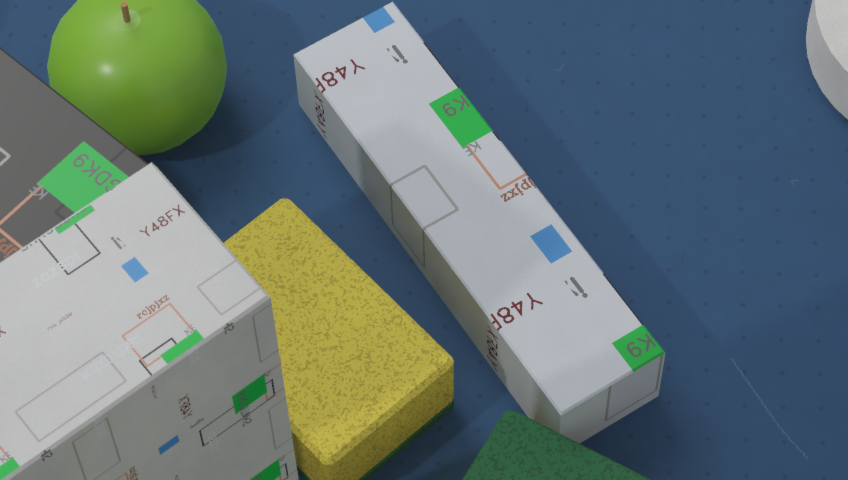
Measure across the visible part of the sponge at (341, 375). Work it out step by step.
Real size ≈ 9.9 cm
Endpoints: (228, 239), (403, 449)
Apparent size = √((403 - 228)² + (449 - 239)²) = 273 px
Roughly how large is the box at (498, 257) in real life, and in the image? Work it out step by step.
Real size ≈ 18.3 cm
Endpoints: (327, 36), (622, 417)
Apparent size = √((622 - 327)² + (417 - 36)²) = 482 px
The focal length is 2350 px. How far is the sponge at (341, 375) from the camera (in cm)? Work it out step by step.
Distance = focal length · real size / apparent size = 2350 · 9.9 / 273 = 85.2 cm
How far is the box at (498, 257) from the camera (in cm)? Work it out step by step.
Distance = focal length · real size / apparent size = 2350 · 18.3 / 482 = 89.2 cm
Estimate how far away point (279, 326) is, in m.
0.830
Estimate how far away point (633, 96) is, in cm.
92.1
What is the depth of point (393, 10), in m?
0.898
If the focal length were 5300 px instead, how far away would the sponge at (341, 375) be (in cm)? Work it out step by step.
Distance = focal length · real size / apparent size = 5300 · 9.9 / 273 = 192.2 cm
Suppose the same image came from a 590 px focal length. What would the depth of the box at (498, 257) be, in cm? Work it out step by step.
Distance = focal length · real size / apparent size = 590 · 18.3 / 482 = 22.4 cm
